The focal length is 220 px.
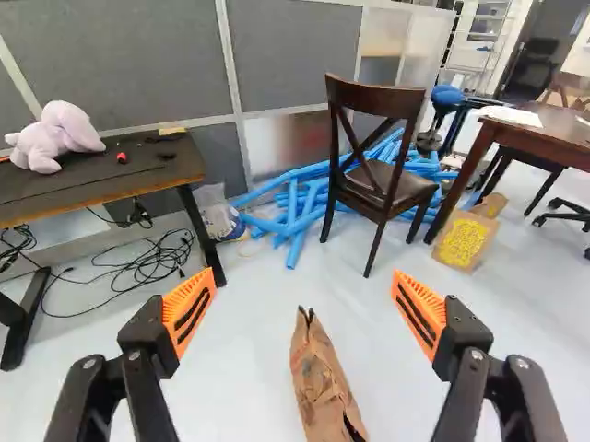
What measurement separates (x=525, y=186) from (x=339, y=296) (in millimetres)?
2348

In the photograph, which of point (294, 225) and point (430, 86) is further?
point (430, 86)

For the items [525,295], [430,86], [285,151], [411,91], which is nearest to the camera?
[411,91]

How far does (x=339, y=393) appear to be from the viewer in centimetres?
55.9

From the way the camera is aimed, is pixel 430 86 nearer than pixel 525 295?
No

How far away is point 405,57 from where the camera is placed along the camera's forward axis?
1.693 meters

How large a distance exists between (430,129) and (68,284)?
11.608 ft

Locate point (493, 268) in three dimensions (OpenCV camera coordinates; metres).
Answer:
(1.152, 0.237, 1.309)

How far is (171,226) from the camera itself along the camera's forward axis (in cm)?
151.0

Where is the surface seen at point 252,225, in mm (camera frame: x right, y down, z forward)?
(-345, -28, 1495)

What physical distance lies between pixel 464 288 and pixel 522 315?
27.4 centimetres

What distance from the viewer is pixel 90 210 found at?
1230 millimetres

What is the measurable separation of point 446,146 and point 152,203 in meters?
2.477

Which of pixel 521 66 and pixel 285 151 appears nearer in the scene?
pixel 285 151

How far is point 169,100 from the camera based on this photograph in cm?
110.8

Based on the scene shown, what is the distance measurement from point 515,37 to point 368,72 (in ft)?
19.309

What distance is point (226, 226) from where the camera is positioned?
136.5 centimetres

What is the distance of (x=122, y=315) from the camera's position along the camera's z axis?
3.473 ft

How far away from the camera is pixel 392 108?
0.677m

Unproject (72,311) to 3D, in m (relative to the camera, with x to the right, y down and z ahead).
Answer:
(-1.150, 0.412, 1.068)

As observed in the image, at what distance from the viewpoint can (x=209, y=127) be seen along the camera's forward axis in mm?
1261

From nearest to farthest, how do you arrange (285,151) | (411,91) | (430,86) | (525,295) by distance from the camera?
(411,91) → (525,295) → (285,151) → (430,86)

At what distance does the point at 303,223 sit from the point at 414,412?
99.0 cm
